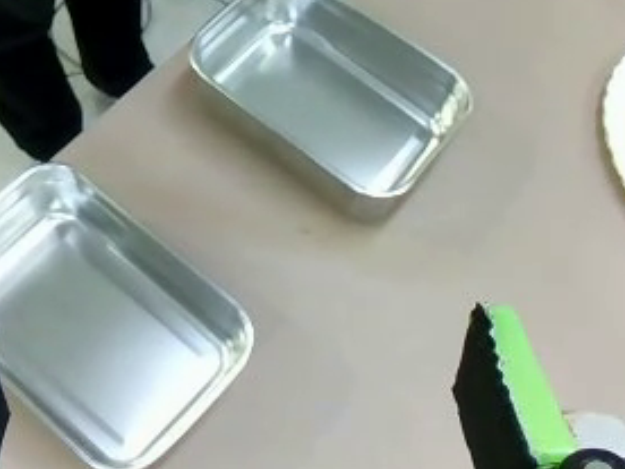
Q: Distance of the container near [89, 313] from the lens?
A: Approximately 51.9 cm.
Q: Check whether the distance from the camera to point [137, 440] exceeds 90 cm.
A: No.
Q: What distance separates point [487, 50] from the camera?
A: Approximately 66.4 cm.
